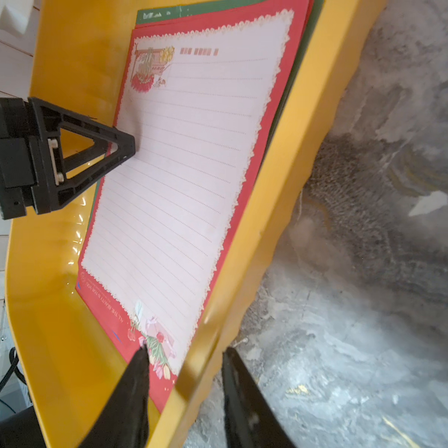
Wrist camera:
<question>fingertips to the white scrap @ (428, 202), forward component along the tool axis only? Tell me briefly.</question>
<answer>I'd say 3.1 centimeters.</answer>
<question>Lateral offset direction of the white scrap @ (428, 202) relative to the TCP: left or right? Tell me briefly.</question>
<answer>Right, that's it.</answer>
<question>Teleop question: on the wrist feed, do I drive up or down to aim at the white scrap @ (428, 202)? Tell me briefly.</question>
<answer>The answer is up.</answer>
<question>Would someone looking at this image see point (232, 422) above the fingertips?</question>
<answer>No.</answer>
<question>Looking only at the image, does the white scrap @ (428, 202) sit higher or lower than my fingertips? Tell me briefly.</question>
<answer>In the image, the white scrap @ (428, 202) appears higher than the fingertips.</answer>
